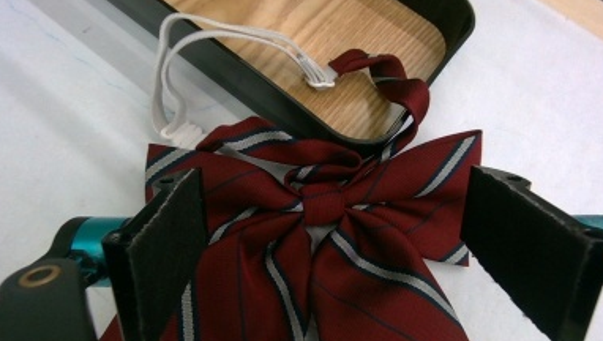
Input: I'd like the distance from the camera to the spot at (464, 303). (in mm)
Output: Close to 137 mm.
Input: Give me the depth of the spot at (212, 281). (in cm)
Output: 11.8 cm or so.
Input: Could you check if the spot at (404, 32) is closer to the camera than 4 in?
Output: no
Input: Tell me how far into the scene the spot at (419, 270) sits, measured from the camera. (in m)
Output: Roughly 0.127 m.
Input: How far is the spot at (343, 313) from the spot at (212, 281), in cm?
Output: The distance is about 4.7 cm.
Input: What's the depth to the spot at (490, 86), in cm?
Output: It's about 17.9 cm away.
